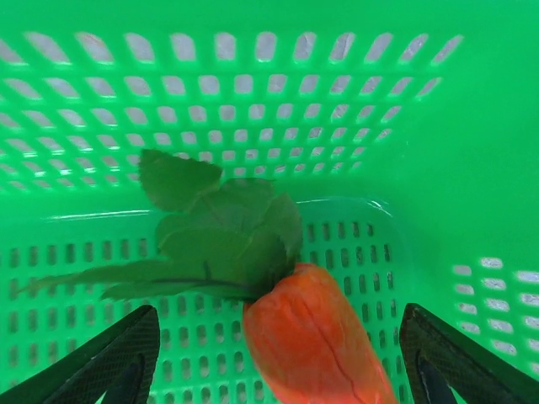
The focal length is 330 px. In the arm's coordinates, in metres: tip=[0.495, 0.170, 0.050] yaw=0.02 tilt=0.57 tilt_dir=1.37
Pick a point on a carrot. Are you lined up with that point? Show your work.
Carrot: pixel (313, 355)
Spot straight below the gripper: (279, 322)
Gap right in the picture ≈ 0.009 m
Gap up in the picture ≈ -0.009 m
Picture right, in the arm's axes = (cos(yaw), sin(yaw)) = (cos(0.02), sin(0.02)) = (1.000, 0.020)
Picture up, in the arm's axes = (-sin(yaw), cos(yaw)) = (-0.020, 1.000)
Move = gap right · picture right + gap up · picture up = 0.009 · (1.000, 0.020) + (-0.009) · (-0.020, 1.000) = (0.009, -0.009) m
Goal = tip + move = (0.495, 0.170) + (0.009, -0.009) = (0.504, 0.161) m
Length of the move = √(0.009² + (-0.009)²) = 0.013 m
Lined up (within 0.02 m)? 0.013 < 0.02, so yes
